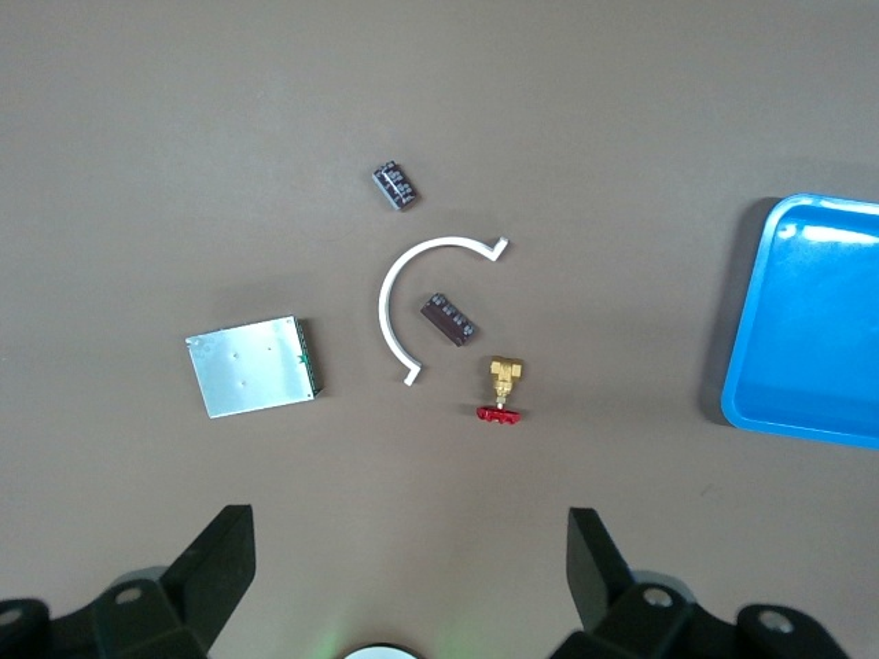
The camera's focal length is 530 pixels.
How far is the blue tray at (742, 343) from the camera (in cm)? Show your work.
Physical size ~ 26.3 cm
Opposite edges: (797, 437), (832, 198)
Apparent size = sqrt((832 - 797)**2 + (437 - 198)**2) = 242 px
Depth = focal length * physical size / apparent size = 530 * 26.3 / 242 = 57.6 cm
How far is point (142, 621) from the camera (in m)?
0.10
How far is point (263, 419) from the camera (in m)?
0.66
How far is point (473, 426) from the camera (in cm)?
64.5
